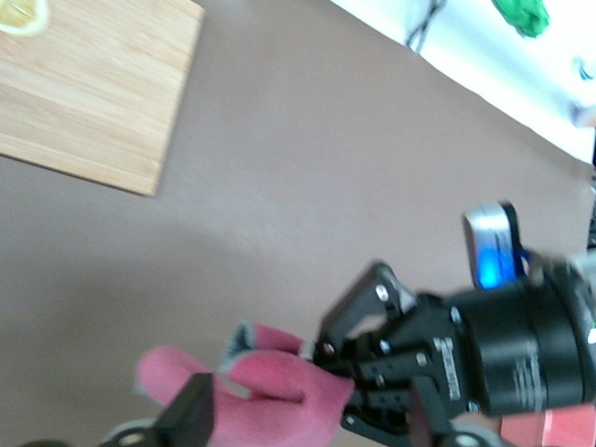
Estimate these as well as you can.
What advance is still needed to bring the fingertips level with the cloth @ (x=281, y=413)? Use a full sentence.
In the gripper's forward direction, the gap from the tips to the cloth @ (x=281, y=413) measures 3.6 centimetres.
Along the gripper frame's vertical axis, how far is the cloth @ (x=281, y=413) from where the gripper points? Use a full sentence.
The up/down offset of the cloth @ (x=281, y=413) from the tool axis, in the gripper's own frame, is 2.0 centimetres down.
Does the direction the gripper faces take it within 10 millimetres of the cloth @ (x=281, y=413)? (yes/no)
No.
